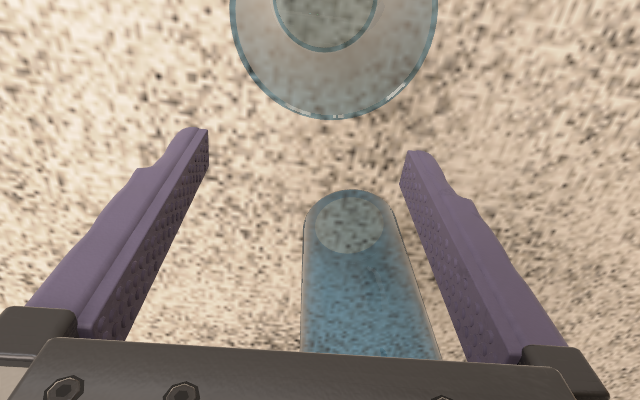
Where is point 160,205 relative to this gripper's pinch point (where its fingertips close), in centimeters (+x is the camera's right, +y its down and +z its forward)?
(-3.9, 1.9, -5.7)

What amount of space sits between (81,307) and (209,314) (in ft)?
0.938

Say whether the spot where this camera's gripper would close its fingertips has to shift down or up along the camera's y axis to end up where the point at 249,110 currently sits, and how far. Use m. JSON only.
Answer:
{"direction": "up", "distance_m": 0.039}

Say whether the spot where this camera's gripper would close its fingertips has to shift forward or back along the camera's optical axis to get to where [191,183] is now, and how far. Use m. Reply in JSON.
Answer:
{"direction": "back", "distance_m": 0.029}

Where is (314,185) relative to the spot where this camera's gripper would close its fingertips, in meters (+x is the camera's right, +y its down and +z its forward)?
(0.001, 0.007, 0.115)

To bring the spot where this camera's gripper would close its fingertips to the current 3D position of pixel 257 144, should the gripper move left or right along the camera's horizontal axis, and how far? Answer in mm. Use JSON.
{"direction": "left", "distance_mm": 36}

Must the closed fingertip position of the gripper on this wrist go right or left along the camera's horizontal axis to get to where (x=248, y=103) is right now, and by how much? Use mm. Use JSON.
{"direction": "left", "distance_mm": 40}

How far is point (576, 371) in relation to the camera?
7.6 centimetres

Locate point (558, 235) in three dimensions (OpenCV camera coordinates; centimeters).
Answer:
(18.5, 2.8, 31.0)

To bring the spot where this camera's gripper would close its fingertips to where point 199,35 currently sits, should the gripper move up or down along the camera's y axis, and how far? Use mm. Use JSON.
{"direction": "up", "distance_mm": 77}

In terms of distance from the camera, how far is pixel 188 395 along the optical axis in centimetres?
5.4

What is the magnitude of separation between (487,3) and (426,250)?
6.57 inches

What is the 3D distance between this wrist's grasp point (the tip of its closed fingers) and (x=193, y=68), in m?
0.118

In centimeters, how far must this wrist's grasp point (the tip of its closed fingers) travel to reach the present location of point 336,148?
10.4

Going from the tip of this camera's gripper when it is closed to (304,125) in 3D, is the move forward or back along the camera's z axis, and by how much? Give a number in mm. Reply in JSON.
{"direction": "forward", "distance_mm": 92}

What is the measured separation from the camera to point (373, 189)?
0.285m

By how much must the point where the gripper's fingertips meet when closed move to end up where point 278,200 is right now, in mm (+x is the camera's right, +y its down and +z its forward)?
(-25, 18, 121)

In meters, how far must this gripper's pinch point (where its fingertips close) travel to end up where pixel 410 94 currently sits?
0.114

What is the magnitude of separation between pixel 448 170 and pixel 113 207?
0.742ft

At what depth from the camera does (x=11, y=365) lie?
2.51 inches
